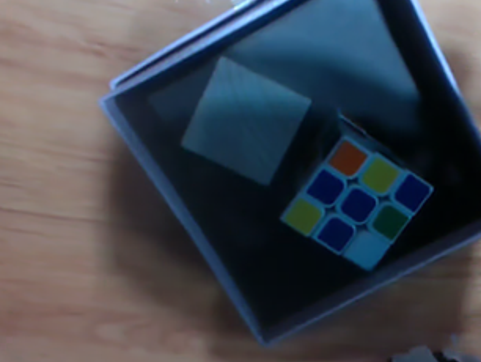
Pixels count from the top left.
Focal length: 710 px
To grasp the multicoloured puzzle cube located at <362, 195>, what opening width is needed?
About 0.054 m.
